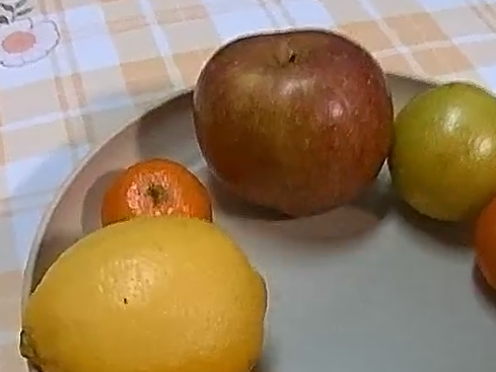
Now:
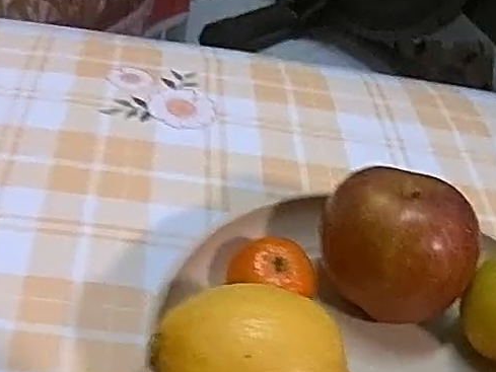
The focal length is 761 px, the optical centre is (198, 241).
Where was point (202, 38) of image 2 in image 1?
out of view
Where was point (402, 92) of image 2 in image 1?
out of view
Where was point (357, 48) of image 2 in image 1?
out of view
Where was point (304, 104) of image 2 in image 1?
out of view
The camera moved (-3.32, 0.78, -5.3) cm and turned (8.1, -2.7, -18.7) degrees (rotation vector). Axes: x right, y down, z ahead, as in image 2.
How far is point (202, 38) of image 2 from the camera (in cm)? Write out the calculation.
Match in image 1: out of view, so can't triangulate
Estimated depth: about 143.8 cm
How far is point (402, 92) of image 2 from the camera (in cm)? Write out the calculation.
Match in image 1: out of view, so can't triangulate
Estimated depth: about 47.5 cm
